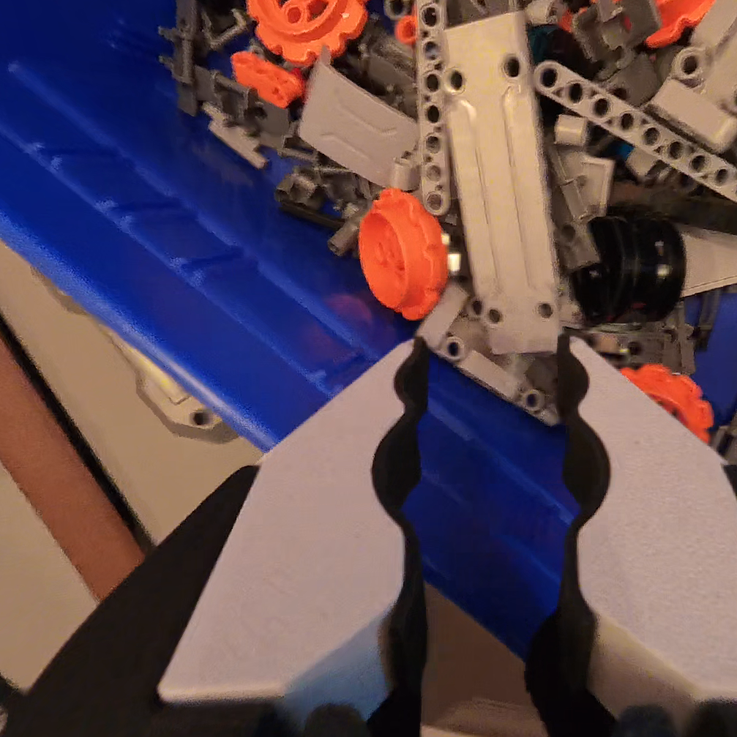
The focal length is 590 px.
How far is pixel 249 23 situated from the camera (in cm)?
21.7

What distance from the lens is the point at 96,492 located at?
32.1cm

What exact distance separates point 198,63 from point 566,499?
0.20m

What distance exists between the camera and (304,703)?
2.52 inches

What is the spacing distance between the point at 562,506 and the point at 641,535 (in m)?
0.10

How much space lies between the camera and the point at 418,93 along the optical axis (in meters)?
0.18

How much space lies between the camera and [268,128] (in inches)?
8.77

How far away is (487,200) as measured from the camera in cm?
16.6

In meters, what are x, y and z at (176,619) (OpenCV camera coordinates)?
(-0.021, 0.030, 0.074)

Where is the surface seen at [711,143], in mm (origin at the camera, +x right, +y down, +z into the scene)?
(88, -57, 138)

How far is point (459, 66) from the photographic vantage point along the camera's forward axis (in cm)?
16.1

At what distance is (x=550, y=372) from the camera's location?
0.620ft

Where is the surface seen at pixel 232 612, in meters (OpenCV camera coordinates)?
(-0.015, 0.029, 0.074)

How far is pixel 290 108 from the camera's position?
21.4cm
